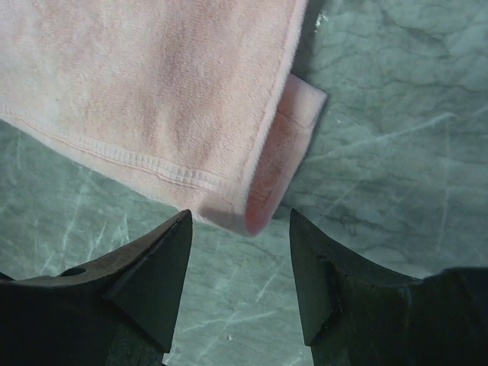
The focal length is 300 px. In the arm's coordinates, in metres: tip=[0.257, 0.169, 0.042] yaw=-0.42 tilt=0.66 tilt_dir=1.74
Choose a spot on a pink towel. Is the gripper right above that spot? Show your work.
Pink towel: at (173, 97)
Where the gripper would land: (243, 214)
Error right in the picture ≈ -0.041 m
Error up in the picture ≈ 0.056 m
Picture right, in the arm's axes = (cos(yaw), sin(yaw)) = (cos(-0.42), sin(-0.42)) = (0.913, -0.408)
Picture up, in the arm's axes = (-sin(yaw), cos(yaw)) = (0.408, 0.913)
Move = error right × picture right + error up × picture up = -0.041 × (0.913, -0.408) + 0.056 × (0.408, 0.913) = (-0.015, 0.068) m
Target = tip + move = (0.257, 0.169) + (-0.015, 0.068) = (0.242, 0.237) m
Distance to move = √((-0.015)² + 0.068²) = 0.070 m
Lined up (within 0.02 m)? 0.070 ≥ 0.02, so no
